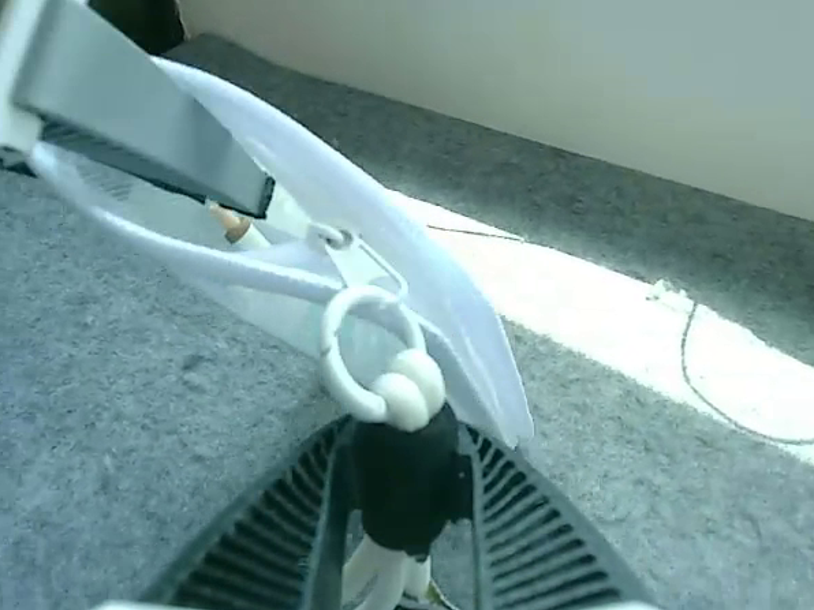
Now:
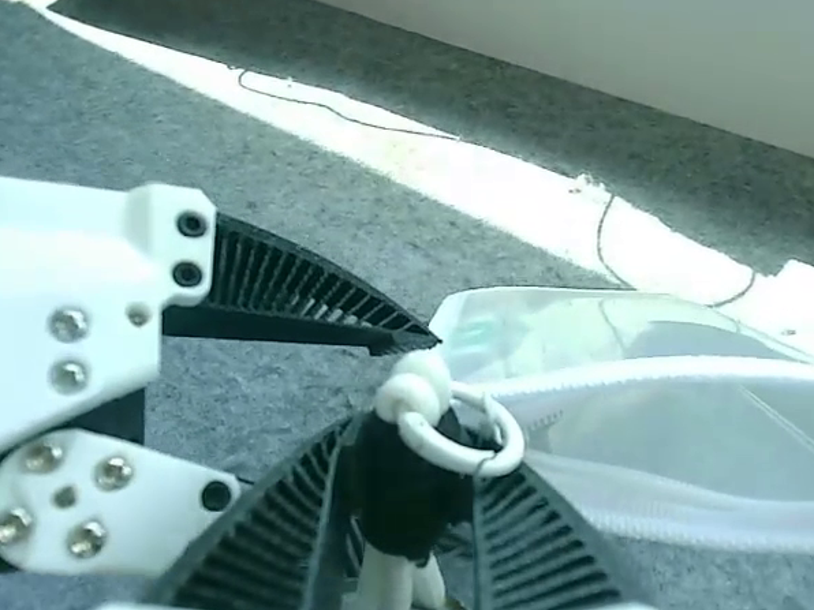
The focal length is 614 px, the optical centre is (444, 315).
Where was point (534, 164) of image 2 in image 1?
[606, 267]
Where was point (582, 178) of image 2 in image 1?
[660, 283]
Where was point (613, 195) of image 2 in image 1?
[697, 303]
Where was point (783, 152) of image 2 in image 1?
out of view
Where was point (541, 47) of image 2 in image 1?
[608, 137]
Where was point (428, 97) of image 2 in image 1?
[489, 193]
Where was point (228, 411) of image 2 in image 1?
hidden
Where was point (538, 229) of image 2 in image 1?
[614, 345]
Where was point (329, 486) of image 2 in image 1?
on the gripper
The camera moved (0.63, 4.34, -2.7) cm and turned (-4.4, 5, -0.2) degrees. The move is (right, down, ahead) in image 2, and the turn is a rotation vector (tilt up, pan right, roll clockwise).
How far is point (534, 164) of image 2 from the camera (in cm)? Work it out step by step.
In image 1: (606, 267)
Lens distortion: small
With the camera's turn undone = (606, 267) rotated by (4.4, -5, 0.2) degrees = (551, 221)
Disparity in y = 221 - 164 = 57 px
Pixels from centre = 221 - 315 = -94 px
Depth = (focal length × move down - pixels from centre × move ahead) / disparity = (614 × 4.34 - (-94) × (-2.7)) / 57 = (2664.76 - 253.8) / 57 = 2410.96 / 57 = 42.3 cm
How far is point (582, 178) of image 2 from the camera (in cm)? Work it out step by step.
In image 1: (660, 283)
Lens distortion: small
With the camera's turn undone = (660, 283) rotated by (4.4, -5, 0.2) degrees = (603, 238)
Disparity in y = 238 - 178 = 60 px
Pixels from centre = 238 - 315 = -77 px
Depth = (focal length × move down - pixels from centre × move ahead) / disparity = (614 × 4.34 - (-77) × (-2.7)) / 60 = (2664.76 - 207.9) / 60 = 2456.86 / 60 = 40.9 cm
